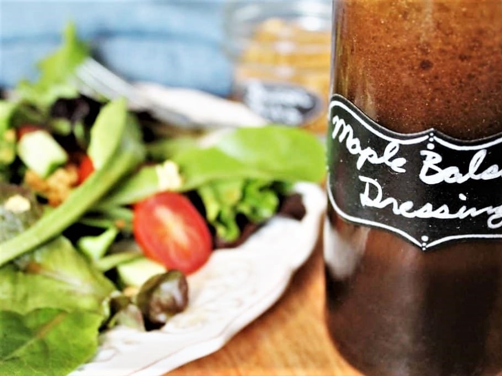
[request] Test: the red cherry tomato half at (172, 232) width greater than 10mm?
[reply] Yes
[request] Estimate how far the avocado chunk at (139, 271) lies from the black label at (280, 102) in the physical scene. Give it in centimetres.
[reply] 14.6cm
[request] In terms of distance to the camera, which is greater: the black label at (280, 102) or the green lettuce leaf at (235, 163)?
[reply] The black label
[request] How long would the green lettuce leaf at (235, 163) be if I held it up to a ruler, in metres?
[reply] 0.088m
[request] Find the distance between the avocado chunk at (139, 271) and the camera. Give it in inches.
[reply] 15.0in
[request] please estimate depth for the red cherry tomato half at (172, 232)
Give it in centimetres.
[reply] 38.8cm
